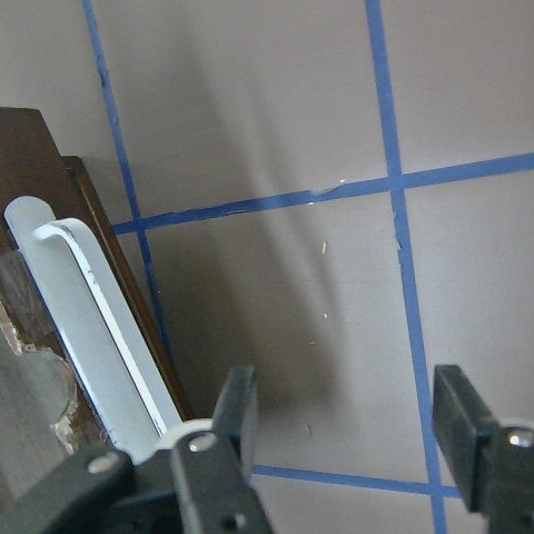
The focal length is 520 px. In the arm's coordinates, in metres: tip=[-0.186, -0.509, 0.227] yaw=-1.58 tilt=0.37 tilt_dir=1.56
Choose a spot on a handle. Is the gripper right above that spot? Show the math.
Handle: pixel (88, 323)
Spot straight below the gripper: (444, 260)
Gap right in the picture ≈ -0.175 m
Gap up in the picture ≈ -0.019 m
Picture right, in the arm's axes = (cos(yaw), sin(yaw)) = (cos(-1.58), sin(-1.58)) = (-0.009, -1.000)
Picture up, in the arm's axes = (-sin(yaw), cos(yaw)) = (1.000, -0.009)
Move = gap right × picture right + gap up × picture up = -0.175 × (-0.009, -1.000) + (-0.019) × (1.000, -0.009) = (-0.017, 0.175) m
Goal = tip + move = (-0.186, -0.509) + (-0.017, 0.175) = (-0.203, -0.334) m
Distance to move = √((-0.017)² + 0.175²) = 0.176 m
Lined up (within 0.02 m)? 0.176 ≥ 0.02, so no
